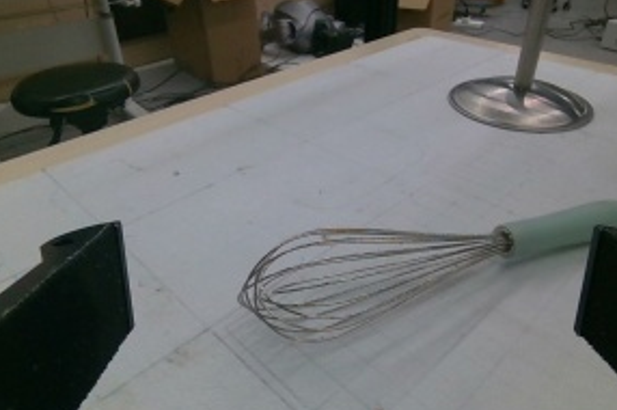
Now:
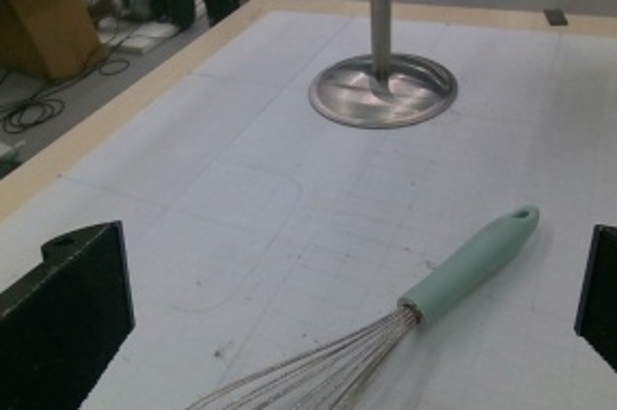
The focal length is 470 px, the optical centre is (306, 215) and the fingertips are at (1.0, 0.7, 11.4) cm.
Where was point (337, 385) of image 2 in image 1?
[422, 267]
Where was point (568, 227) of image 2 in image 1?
out of view
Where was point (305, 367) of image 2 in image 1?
[400, 240]
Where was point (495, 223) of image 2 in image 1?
[605, 201]
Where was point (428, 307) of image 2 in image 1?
[521, 238]
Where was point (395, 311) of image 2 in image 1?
[490, 235]
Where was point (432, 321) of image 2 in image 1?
[521, 260]
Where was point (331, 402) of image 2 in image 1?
[412, 276]
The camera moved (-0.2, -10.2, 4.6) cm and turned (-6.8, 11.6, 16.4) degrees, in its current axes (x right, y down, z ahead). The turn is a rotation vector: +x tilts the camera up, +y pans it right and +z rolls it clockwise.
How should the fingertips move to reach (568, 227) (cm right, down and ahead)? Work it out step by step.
In image 1: out of view, so can't triangulate
Depth ≈ 32.2 cm
Right of the camera ≈ 18.1 cm
Down from the camera ≈ 0.8 cm
Offset = (right, down, depth) - fingertips = (18.1, 0.8, 32.2) - (1.0, 0.7, 11.4) = (17.1, 0.1, 20.8) cm
Is that point where the fingertips would close? no
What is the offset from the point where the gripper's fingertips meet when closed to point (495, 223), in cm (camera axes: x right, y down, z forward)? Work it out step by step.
In image 1: (605, 201)
Lens distortion: small
With the camera's turn undone = (605, 201) rotated by (6.8, -11.6, -16.4) degrees = (469, 84)
Disparity in y = 84 - 223 = -139 px
Pixels from centre = 84 - 215 = -131 px
Depth = (focal length · move down - pixels from centre · move ahead) / disparity = (470 · (-10.2) - (-131) · 4.6) / (-139) = (-4794 - (-602.6)) / (-139) = -4191.4 / (-139) = 30.2 cm
Right of the camera = (x - centre x) · depth / focal length = (495 - 306) · 30.2 / 470 = 12.1 cm
Down from the camera = (y - centre y) · depth / focal length = (223 - 215) · 30.2 / 470 = 0.5 cm
Offset = (right, down, depth) - fingertips = (12.1, 0.5, 30.2) - (1.0, 0.7, 11.4) = (11.1, -0.2, 18.8) cm
Is that point where the fingertips would close? no
